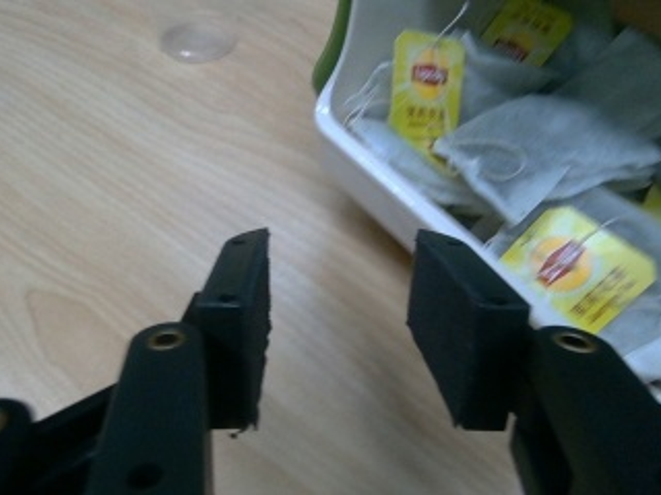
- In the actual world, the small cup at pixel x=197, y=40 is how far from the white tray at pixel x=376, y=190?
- 20.6 cm.
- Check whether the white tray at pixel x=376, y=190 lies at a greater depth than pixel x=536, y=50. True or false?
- False.
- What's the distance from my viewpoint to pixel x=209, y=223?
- 19.6 cm.
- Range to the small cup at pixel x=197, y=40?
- 27.8 cm.
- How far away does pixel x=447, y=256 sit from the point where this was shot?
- 8.7 cm.
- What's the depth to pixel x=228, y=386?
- 7.6 cm.
